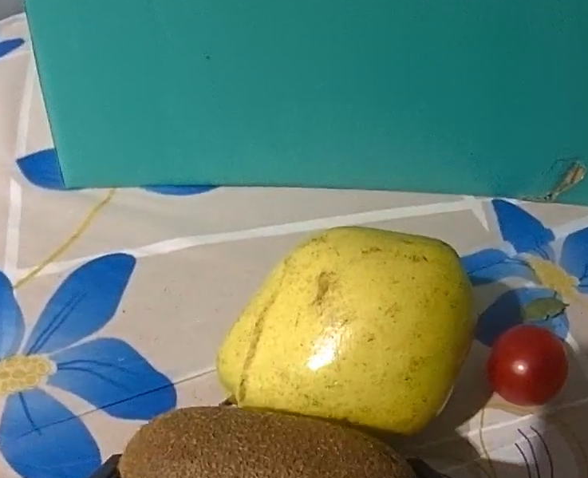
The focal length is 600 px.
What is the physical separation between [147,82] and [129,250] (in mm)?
66

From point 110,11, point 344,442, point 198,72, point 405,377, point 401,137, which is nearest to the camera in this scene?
point 344,442

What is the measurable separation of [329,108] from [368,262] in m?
0.103

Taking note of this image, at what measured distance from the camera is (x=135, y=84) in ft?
0.730

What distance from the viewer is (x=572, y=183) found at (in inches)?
10.21

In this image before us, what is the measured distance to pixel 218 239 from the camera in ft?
0.767

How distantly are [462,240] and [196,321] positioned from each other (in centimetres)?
11.5

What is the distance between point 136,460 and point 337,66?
160 millimetres

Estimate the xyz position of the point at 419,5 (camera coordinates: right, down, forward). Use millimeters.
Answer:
(46, -86, 203)

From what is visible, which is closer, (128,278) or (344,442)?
(344,442)

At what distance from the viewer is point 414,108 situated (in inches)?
9.23

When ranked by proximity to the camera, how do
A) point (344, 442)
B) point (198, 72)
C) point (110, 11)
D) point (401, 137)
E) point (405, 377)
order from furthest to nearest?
point (401, 137) → point (198, 72) → point (110, 11) → point (405, 377) → point (344, 442)

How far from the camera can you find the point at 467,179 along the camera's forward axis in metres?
0.260

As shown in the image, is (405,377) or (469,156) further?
(469,156)

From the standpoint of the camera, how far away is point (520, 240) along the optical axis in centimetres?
24.5

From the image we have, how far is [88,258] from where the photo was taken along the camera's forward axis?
0.731 ft

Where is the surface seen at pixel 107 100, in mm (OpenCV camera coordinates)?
(-73, -57, 227)

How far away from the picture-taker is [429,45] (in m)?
0.214

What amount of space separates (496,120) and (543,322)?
85 millimetres

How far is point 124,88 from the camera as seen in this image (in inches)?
8.77

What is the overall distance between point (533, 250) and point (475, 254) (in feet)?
0.095

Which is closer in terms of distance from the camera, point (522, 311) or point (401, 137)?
point (522, 311)

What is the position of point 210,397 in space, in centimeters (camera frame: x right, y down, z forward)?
(-2.6, 4.9, 18.1)
